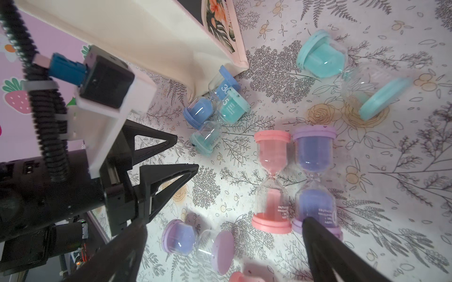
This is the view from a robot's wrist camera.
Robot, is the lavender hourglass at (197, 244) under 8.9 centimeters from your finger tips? no
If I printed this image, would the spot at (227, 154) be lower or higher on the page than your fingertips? higher
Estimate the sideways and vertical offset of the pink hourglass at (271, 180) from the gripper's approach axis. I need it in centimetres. right 5.6, then down 3.8
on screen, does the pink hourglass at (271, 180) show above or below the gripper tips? above
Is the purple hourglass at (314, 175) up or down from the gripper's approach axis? down
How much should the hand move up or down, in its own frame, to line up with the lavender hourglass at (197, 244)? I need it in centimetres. down 12.8
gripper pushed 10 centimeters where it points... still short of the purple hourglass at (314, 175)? no
